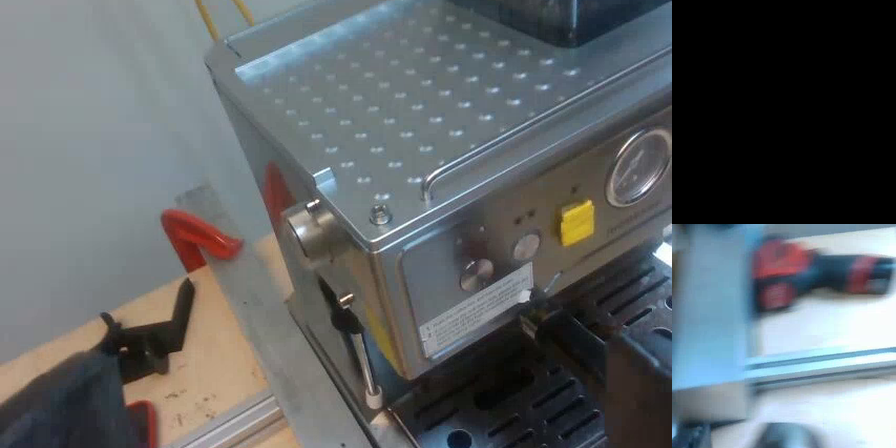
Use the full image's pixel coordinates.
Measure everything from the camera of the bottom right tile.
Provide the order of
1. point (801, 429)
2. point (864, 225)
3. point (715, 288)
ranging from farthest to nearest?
point (864, 225), point (715, 288), point (801, 429)

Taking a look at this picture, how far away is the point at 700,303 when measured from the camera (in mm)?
502

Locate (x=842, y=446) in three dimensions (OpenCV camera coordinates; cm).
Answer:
(6.3, 11.9, 44.8)

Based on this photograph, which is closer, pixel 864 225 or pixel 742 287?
pixel 742 287

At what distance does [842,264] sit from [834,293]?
1.73 inches

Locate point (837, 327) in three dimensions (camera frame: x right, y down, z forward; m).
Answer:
(0.069, -0.011, 0.547)

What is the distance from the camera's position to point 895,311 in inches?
21.80

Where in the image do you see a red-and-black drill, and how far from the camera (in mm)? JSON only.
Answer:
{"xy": [820, 273], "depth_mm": 572}

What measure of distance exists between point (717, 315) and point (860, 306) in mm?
194

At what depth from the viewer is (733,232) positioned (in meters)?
0.586

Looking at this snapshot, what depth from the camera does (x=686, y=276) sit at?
1.752ft

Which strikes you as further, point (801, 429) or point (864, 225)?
point (864, 225)

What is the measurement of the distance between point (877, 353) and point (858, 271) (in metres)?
0.123

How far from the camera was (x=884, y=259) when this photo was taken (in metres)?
0.558

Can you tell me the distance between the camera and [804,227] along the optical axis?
126.9 centimetres

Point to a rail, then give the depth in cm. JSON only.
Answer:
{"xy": [859, 357], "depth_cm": 48.7}

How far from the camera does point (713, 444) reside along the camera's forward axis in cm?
46.7

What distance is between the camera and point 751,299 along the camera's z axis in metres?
0.554

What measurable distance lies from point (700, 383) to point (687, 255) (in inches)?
8.10
